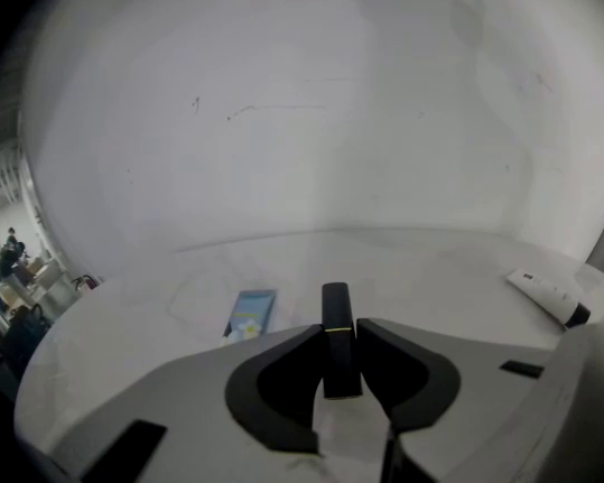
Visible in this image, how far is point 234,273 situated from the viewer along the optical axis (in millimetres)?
193

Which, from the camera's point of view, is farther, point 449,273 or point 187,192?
point 187,192

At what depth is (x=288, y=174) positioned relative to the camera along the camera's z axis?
22.4cm

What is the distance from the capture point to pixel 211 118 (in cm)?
19.5

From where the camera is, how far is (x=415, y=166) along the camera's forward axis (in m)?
0.187

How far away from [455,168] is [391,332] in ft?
0.833

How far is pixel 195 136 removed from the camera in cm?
20.9

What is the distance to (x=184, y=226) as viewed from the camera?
29.0 cm

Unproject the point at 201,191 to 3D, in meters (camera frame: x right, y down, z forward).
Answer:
(-0.163, -0.079, 0.251)

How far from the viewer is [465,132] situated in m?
0.143

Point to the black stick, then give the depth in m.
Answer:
(336, 307), 0.110 m

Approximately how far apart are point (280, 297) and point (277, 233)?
0.132 m

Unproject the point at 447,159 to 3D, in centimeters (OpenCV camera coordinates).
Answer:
(20.1, -11.9, 17.0)

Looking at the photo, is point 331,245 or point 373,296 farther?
point 331,245

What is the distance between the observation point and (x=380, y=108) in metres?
0.161

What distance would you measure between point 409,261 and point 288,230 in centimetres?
17.9

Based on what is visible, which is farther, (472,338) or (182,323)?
(182,323)

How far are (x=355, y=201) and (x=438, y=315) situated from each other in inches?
6.93
